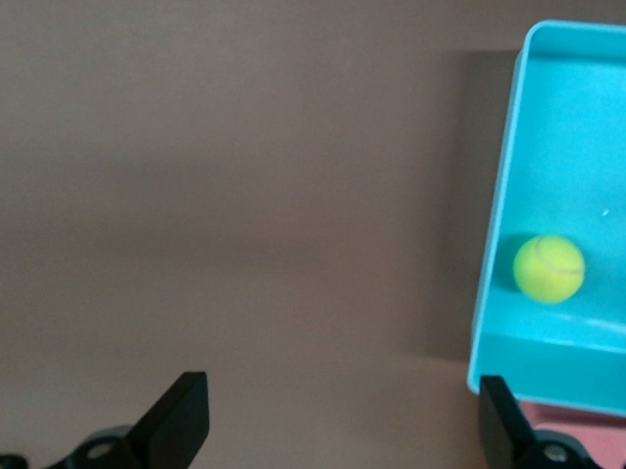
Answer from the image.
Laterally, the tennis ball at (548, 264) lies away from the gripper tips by 6.7 inches right.
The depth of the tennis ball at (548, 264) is 16.7 inches.
